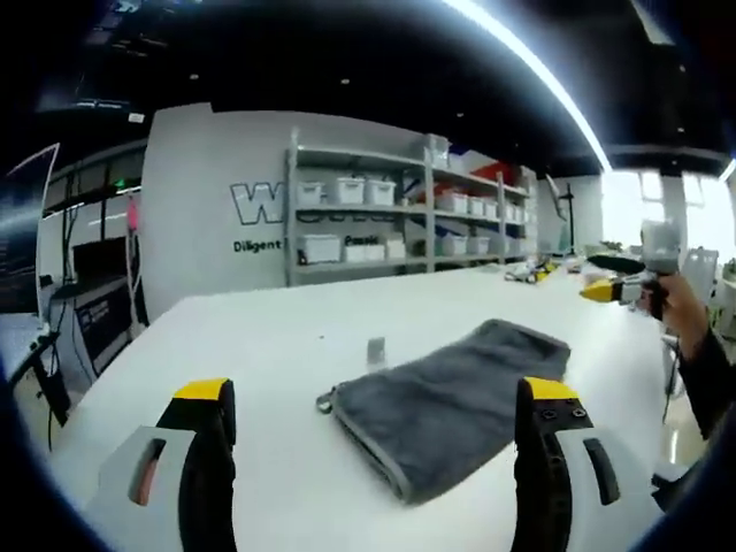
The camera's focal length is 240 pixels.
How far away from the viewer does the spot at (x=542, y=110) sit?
I'd estimate 2.56 m.

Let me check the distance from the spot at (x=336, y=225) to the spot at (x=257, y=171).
~1.31 m

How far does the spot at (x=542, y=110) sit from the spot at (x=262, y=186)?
Roughly 4.46 m in a straight line.

